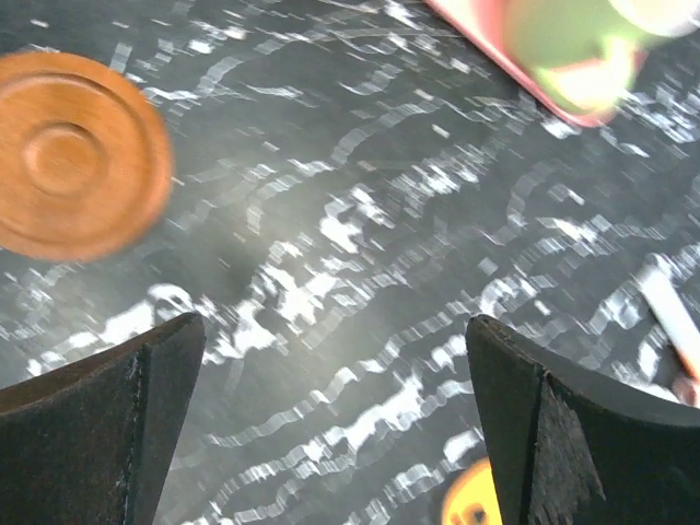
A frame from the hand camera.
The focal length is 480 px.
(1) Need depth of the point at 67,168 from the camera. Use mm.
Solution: About 256 millimeters.
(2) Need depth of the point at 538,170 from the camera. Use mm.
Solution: About 356 millimeters.
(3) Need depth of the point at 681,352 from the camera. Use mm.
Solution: About 398 millimeters.
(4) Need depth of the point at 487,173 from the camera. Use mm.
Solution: About 342 millimeters.
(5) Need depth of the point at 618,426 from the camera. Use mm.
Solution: About 65 millimeters.
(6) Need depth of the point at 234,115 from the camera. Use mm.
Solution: About 287 millimeters.
